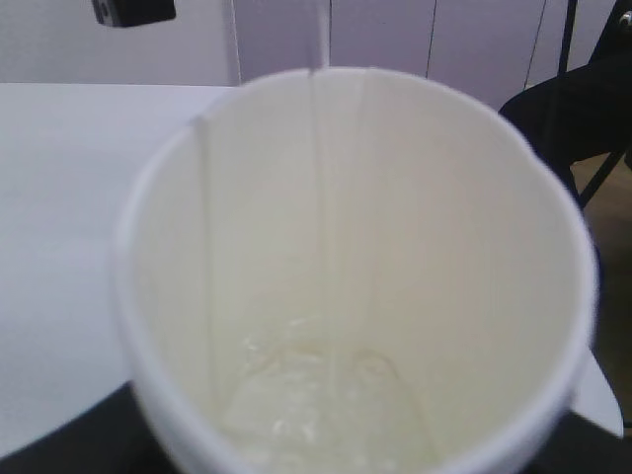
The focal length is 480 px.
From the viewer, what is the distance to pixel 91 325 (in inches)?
9.78

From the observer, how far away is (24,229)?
30.7cm

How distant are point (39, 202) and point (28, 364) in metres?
0.147

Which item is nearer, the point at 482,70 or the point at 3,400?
the point at 3,400

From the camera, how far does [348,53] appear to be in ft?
5.749

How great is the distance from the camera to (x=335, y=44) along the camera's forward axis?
173.7 cm

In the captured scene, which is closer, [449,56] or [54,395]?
[54,395]

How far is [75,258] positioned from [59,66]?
0.577 meters

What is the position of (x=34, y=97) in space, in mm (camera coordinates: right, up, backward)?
(-280, 123, -488)

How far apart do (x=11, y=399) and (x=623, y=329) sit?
4.716ft

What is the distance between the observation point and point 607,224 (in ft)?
5.508

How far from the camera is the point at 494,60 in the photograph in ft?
5.664

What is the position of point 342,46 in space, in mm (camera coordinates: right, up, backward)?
(93, 621, -1740)

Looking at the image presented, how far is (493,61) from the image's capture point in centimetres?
172.9

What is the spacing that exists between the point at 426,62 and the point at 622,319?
1.031 meters

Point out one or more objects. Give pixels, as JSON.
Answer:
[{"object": "dark chair", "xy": [583, 108]}, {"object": "paper cup", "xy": [355, 248]}]

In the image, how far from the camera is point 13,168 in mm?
369

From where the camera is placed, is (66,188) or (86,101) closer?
(66,188)
